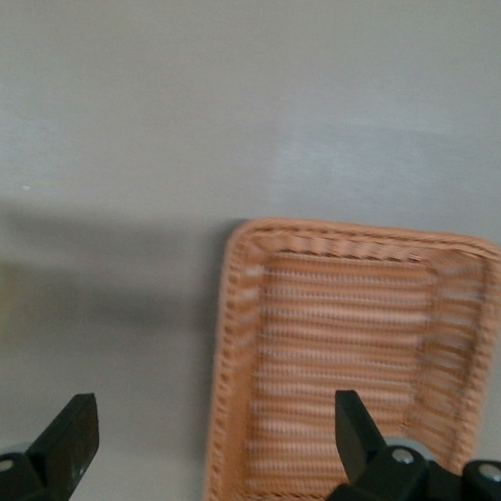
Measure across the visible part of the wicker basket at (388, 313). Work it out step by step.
Actual size: about 24.2 cm
Edges: (216, 356), (487, 379)
Apparent size = sqrt((487 - 216)^2 + (379 - 356)^2) = 272 px
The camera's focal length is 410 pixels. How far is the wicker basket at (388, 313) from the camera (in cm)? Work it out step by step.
Distance from the camera = focal length * actual size / apparent size = 410 * 24.2 / 272 = 36.5 cm
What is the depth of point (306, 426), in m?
0.425
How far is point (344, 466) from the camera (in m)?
0.136
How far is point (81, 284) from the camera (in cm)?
41.1
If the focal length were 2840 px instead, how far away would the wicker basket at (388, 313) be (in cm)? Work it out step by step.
Distance from the camera = focal length * actual size / apparent size = 2840 * 24.2 / 272 = 252.7 cm
